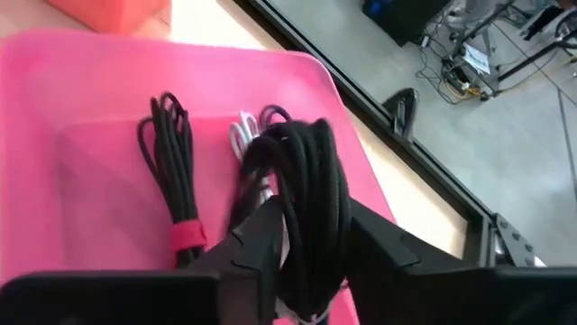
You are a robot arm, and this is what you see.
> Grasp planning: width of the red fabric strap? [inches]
0.7
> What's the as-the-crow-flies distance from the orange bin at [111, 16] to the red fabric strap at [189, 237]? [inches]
6.4
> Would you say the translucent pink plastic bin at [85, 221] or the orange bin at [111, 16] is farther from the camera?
orange bin
